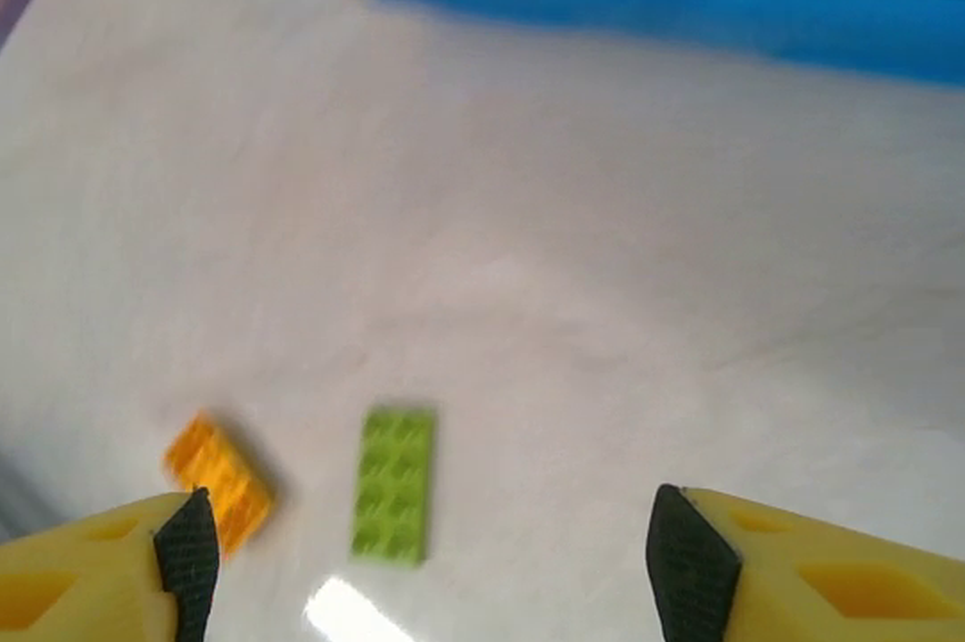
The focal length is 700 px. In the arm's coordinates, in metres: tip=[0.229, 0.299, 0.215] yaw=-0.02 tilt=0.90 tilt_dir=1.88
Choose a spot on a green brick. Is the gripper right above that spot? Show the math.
Green brick: pixel (395, 484)
Where the gripper would land: (631, 535)
Gap right in the picture ≈ -0.094 m
Gap up in the picture ≈ 0.021 m
Picture right, in the arm's axes = (cos(yaw), sin(yaw)) = (cos(-0.02), sin(-0.02)) = (1.000, -0.020)
Picture up, in the arm's axes = (-sin(yaw), cos(yaw)) = (0.020, 1.000)
Move = gap right · picture right + gap up · picture up = -0.094 · (1.000, -0.020) + 0.021 · (0.020, 1.000) = (-0.094, 0.023) m
New position = tip + move = (0.229, 0.299) + (-0.094, 0.023) = (0.135, 0.322) m
Distance to move = √((-0.094)² + 0.023²) = 0.097 m
Lined up (within 0.02 m)? 0.097 ≥ 0.02, so no
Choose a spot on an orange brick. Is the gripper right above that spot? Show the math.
Orange brick: pixel (220, 478)
Where the gripper would land: (631, 535)
Gap right in the picture ≈ -0.180 m
Gap up in the picture ≈ 0.025 m
Picture right, in the arm's axes = (cos(yaw), sin(yaw)) = (cos(-0.02), sin(-0.02)) = (1.000, -0.020)
Picture up, in the arm's axes = (-sin(yaw), cos(yaw)) = (0.020, 1.000)
Move = gap right · picture right + gap up · picture up = -0.180 · (1.000, -0.020) + 0.025 · (0.020, 1.000) = (-0.179, 0.029) m
New position = tip + move = (0.229, 0.299) + (-0.179, 0.029) = (0.050, 0.328) m
Distance to move = √((-0.179)² + 0.029²) = 0.181 m
Lined up (within 0.02 m)? 0.181 ≥ 0.02, so no
